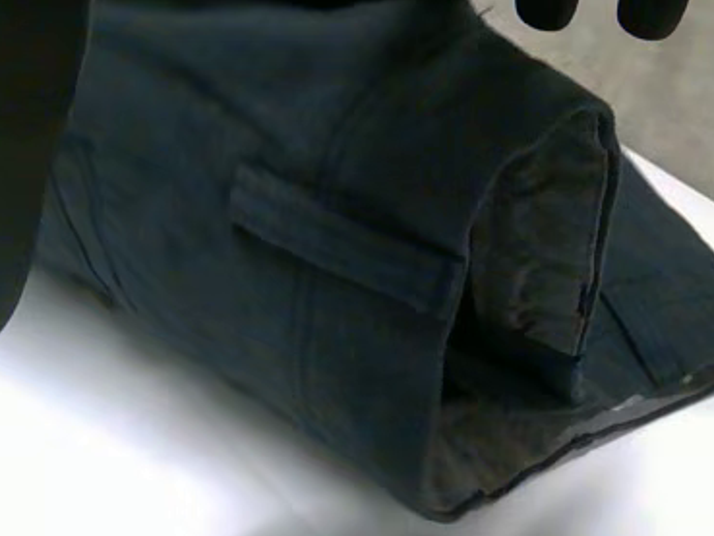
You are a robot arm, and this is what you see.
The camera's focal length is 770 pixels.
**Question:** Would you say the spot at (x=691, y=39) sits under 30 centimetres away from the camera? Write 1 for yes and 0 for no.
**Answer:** 0

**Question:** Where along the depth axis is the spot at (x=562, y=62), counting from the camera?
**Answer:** Somewhere near 72.5 centimetres.

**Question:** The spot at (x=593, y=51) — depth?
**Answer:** It's 70.1 centimetres away.

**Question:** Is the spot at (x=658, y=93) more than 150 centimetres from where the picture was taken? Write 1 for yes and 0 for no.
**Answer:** 0

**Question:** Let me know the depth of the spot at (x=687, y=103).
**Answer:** I'd estimate 65.1 centimetres.

